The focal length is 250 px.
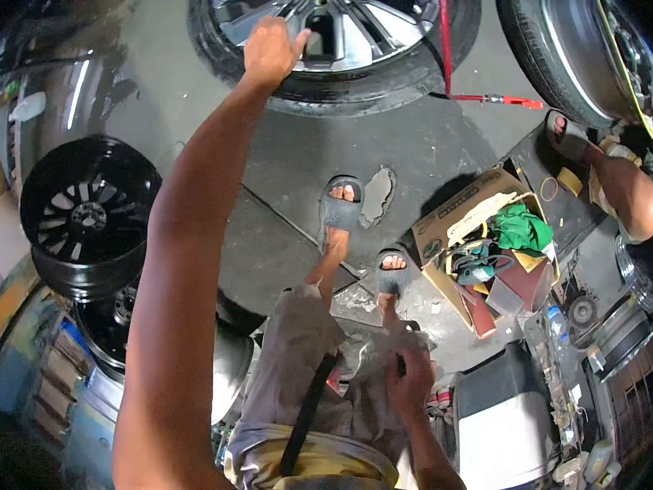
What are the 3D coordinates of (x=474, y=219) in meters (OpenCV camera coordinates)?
(0.333, -0.061, 0.494)

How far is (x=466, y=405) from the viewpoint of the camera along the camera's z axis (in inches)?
40.17

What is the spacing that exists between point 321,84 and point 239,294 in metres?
0.891

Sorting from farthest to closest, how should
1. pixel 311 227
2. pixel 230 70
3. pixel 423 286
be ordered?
pixel 423 286
pixel 311 227
pixel 230 70

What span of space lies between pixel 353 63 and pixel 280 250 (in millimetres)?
641

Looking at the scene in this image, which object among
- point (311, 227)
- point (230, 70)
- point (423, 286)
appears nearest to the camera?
point (230, 70)

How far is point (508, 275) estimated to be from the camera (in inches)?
21.25

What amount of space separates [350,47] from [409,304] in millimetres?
875

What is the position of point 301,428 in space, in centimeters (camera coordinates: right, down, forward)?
(-3.8, 28.7, 31.4)

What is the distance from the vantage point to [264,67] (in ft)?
0.886

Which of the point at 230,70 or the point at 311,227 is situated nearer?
the point at 230,70

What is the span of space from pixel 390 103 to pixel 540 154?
532 millimetres

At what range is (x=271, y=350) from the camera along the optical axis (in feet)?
1.197

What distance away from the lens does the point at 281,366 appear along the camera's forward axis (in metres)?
0.352

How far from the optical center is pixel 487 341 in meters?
1.040

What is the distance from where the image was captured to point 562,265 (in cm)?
73.2

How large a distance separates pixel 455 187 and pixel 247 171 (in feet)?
2.017

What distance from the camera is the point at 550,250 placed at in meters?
0.452

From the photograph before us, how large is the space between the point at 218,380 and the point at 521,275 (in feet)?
3.604

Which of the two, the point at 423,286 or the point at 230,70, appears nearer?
the point at 230,70

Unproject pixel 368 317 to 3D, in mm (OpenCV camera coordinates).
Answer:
(174, 299, 1006)

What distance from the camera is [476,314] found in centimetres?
64.2
